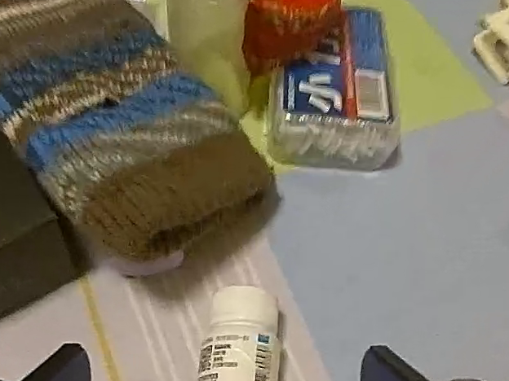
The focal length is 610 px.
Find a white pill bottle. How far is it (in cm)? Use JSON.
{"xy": [240, 347], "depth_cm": 20.6}
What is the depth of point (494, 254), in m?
0.256
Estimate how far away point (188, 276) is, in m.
0.245
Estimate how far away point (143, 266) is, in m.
0.209
